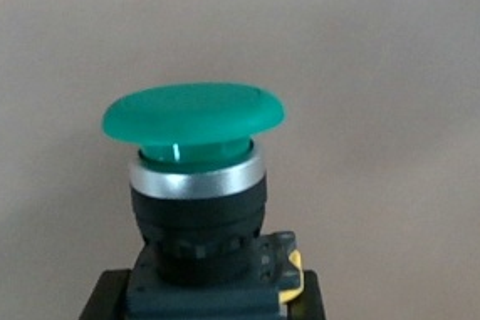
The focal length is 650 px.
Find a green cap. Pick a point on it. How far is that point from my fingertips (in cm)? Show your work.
Where the fingertips would meet: pixel (207, 304), depth ≈ 16.4 cm
Green cap: pixel (192, 124), depth ≈ 13.1 cm
Ahead = object depth − fingertip depth = 13.1 − 16.4 = -3.3 cm
Right of the fingertips ≈ -0.1 cm
Down from the fingertips ≈ -4.8 cm
Distance = √(ahead² + right² + down²) = √((-3.3)² + (-0.1)² + (-4.8)²) = 5.8 cm
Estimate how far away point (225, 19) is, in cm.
23.9
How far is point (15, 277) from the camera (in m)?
0.26
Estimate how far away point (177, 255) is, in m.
0.13
